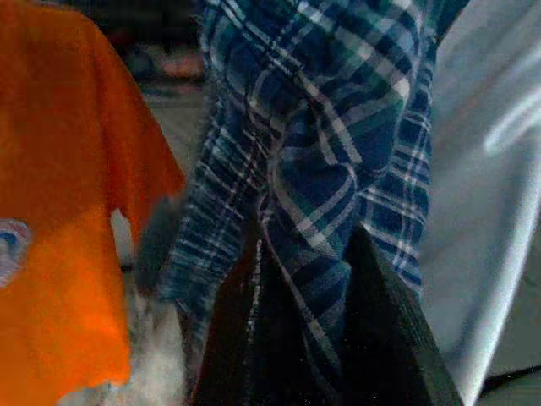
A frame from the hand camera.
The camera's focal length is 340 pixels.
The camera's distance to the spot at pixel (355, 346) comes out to 6 cm.
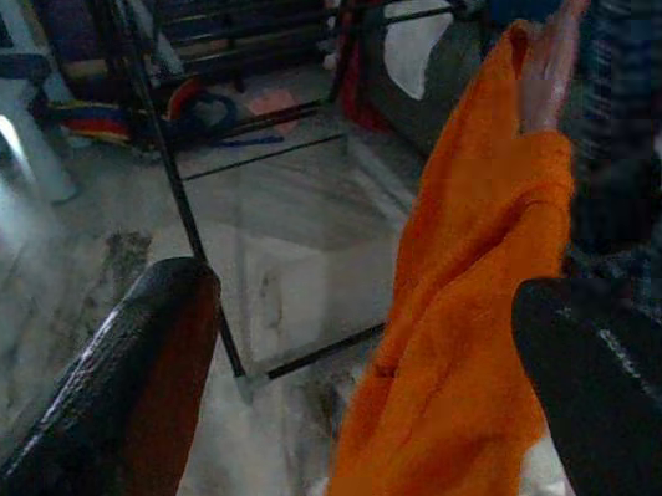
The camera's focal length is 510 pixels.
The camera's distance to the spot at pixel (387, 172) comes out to 124 cm.
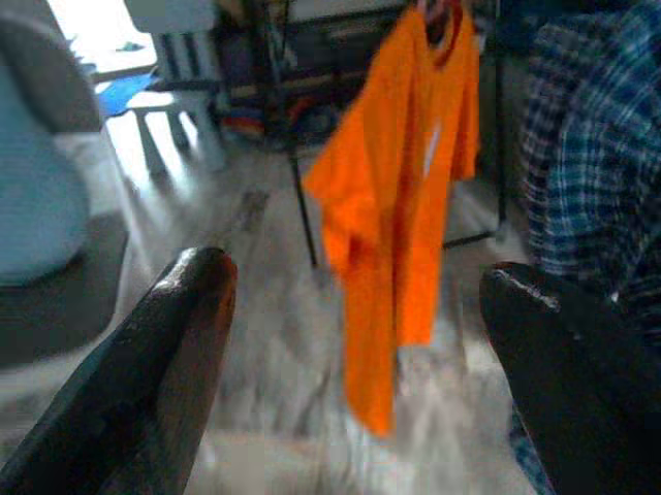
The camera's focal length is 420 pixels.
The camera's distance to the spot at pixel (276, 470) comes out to 80 cm.
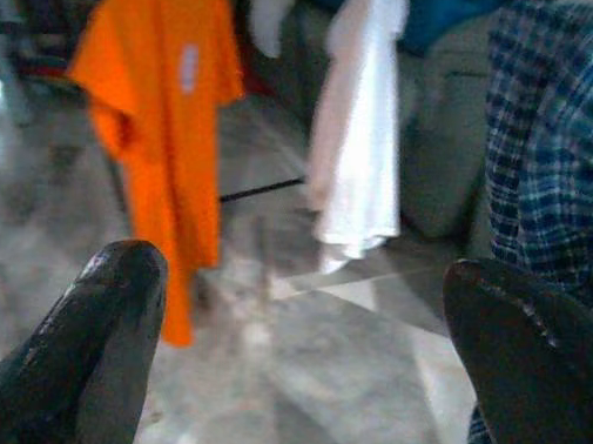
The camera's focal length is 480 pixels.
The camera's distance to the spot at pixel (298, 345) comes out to 101 cm.
